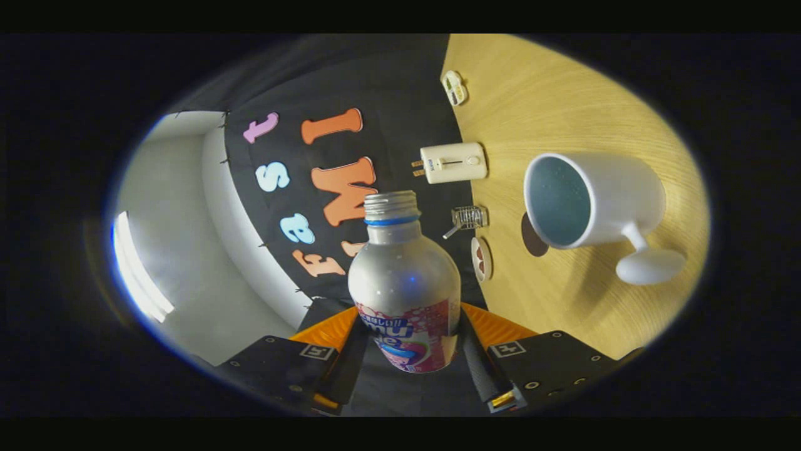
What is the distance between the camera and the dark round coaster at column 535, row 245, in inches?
12 inches
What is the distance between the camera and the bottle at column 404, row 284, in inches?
4 inches
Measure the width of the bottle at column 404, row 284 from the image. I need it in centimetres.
6 centimetres
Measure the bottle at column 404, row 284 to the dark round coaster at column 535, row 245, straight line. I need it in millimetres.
320 millimetres
